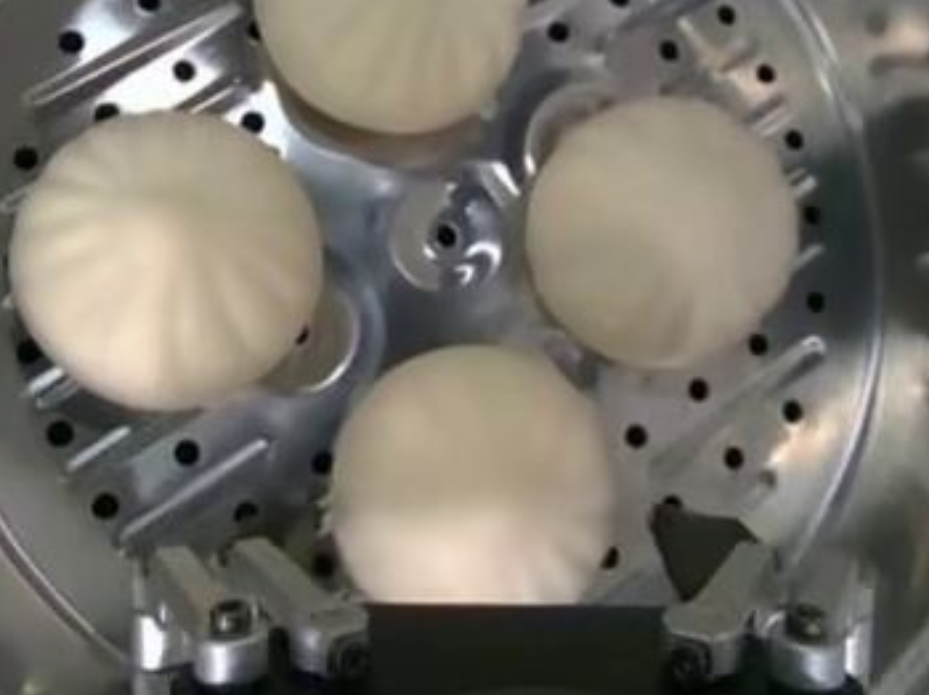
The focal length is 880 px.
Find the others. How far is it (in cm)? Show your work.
Position in the image: (165, 263)
Edges: (45, 165), (288, 354)
Size in pixels = √((288 − 45)² + (354 − 165)²) = 308 px
Physical size ≈ 7.3 cm
Distance from the camera = focal length × physical size ÷ size in pixels = 880 × 7.3 ÷ 308 = 20.9 cm
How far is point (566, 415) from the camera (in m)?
0.221
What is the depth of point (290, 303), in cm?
21.4
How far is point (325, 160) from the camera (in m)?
0.254
